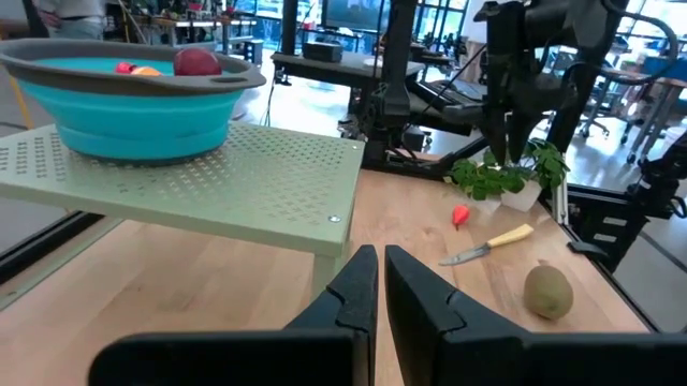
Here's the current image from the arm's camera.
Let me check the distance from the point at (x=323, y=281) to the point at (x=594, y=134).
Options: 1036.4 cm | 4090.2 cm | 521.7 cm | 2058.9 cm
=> 521.7 cm
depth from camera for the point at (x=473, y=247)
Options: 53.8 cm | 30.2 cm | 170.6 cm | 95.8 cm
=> 53.8 cm
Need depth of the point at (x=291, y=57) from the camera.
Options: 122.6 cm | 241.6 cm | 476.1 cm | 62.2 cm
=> 122.6 cm
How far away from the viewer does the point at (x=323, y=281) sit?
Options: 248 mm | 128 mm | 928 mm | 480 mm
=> 248 mm
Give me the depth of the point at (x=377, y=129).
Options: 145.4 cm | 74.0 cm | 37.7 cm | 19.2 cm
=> 74.0 cm
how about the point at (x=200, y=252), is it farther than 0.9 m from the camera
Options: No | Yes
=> No
